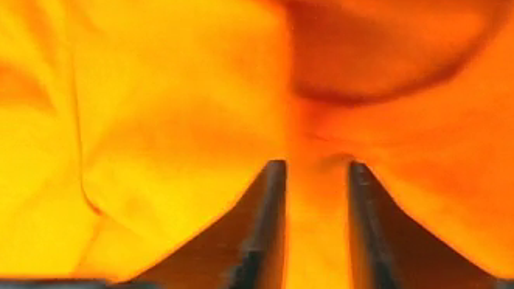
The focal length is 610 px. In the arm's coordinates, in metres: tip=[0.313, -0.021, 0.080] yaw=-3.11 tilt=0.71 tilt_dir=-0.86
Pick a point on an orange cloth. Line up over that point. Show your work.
Orange cloth: at (180, 36)
Spot straight below the gripper: (406, 102)
Offset right in the picture ~ -0.086 m
Offset up in the picture ~ 0.016 m
Picture right, in the arm's axes = (cos(yaw), sin(yaw)) = (cos(-3.11), sin(-3.11)) = (-1.000, -0.032)
Picture up, in the arm's axes = (-sin(yaw), cos(yaw)) = (0.032, -1.000)
Move = offset right * picture right + offset up * picture up = -0.086 * (-1.000, -0.032) + 0.016 * (0.032, -1.000) = (0.087, -0.013) m
Target = tip + move = (0.313, -0.021) + (0.087, -0.013) = (0.400, -0.034) m
Length of the move = sqrt(0.087**2 + (-0.013)**2) = 0.088 m
Lined up already (within 0.02 m)? 0.088 >= 0.02, so no
